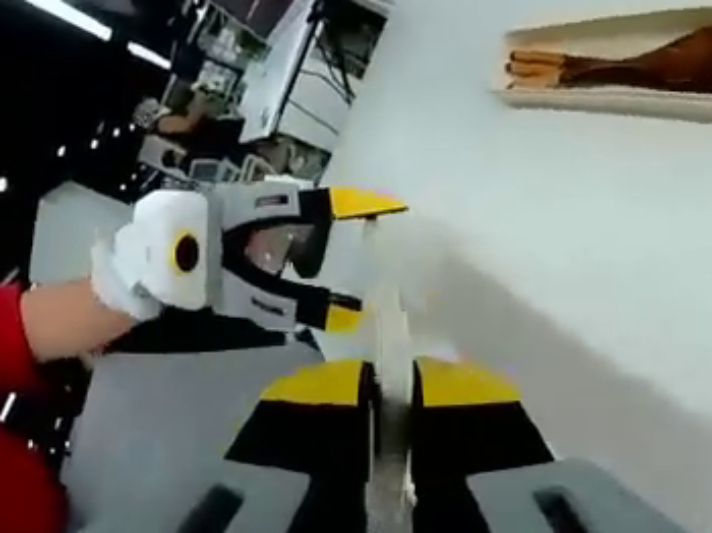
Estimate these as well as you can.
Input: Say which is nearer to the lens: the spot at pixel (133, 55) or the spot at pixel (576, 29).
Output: The spot at pixel (576, 29).
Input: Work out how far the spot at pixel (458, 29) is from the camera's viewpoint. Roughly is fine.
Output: 15 inches.
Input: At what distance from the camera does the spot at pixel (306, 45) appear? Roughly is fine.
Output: 24 inches.
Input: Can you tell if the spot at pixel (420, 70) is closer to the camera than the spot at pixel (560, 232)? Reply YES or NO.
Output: NO.
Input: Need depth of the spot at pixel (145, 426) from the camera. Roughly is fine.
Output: 14 inches.
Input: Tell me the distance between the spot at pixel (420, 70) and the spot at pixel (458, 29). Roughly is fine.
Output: 3 inches.
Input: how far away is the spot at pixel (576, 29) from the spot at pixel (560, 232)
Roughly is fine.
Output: 5 inches.
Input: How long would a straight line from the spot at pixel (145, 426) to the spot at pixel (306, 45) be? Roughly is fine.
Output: 23 inches.
